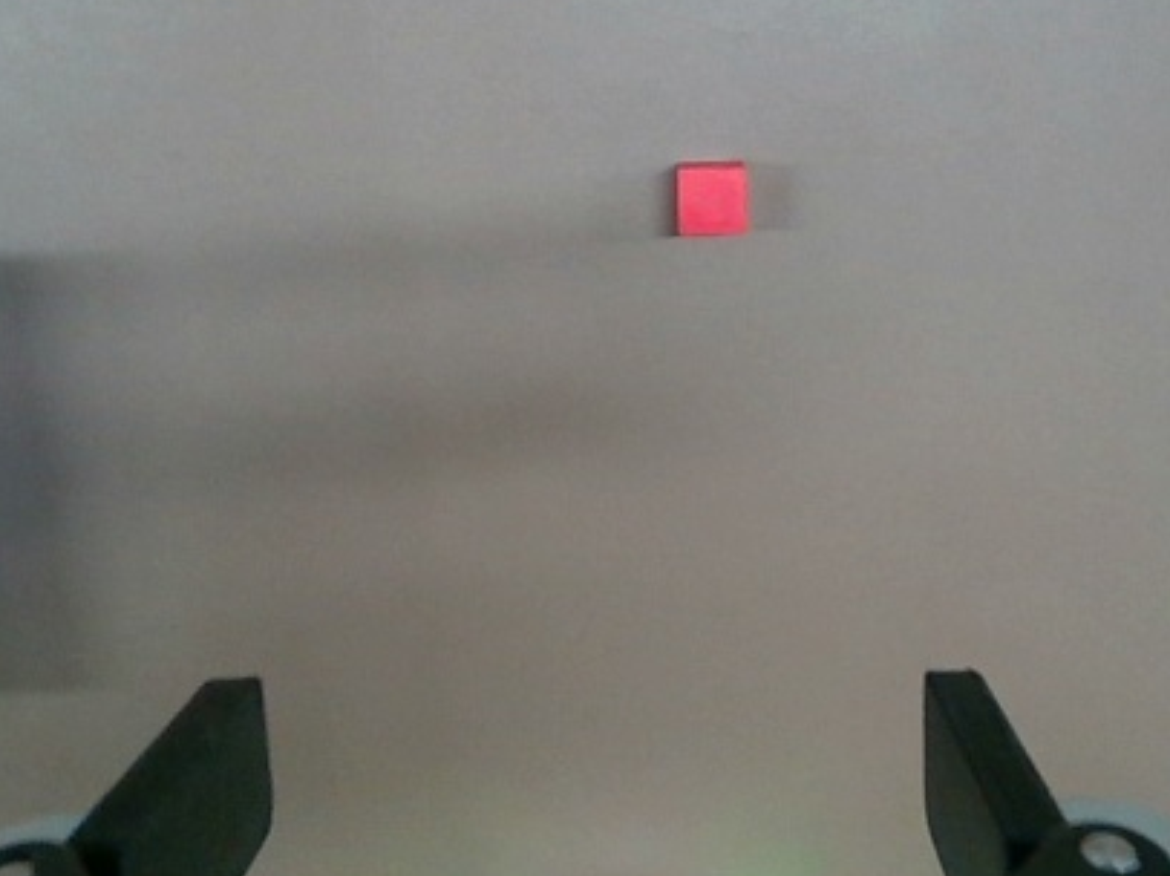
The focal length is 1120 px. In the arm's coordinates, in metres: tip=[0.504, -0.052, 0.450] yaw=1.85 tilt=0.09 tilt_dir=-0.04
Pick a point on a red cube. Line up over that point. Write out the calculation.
Red cube: at (713, 185)
Spot straight below the gripper: (666, 235)
Offset right in the image ≈ 0.025 m
Offset up in the image ≈ 0.030 m
Image right, in the arm's axes = (cos(yaw), sin(yaw)) = (cos(1.85), sin(1.85)) = (-0.276, 0.961)
Image up, in the arm's axes = (-sin(yaw), cos(yaw)) = (-0.961, -0.276)
Move = offset right * image right + offset up * image up = 0.025 * (-0.276, 0.961) + 0.030 * (-0.961, -0.276) = (-0.036, 0.016) m
Target = tip + move = (0.504, -0.052) + (-0.036, 0.016) = (0.468, -0.036) m
Length of the move = sqrt((-0.036)^2 + 0.016^2) = 0.039 m
Lined up to begin with (within 0.02 m)? 0.039 >= 0.02, so no
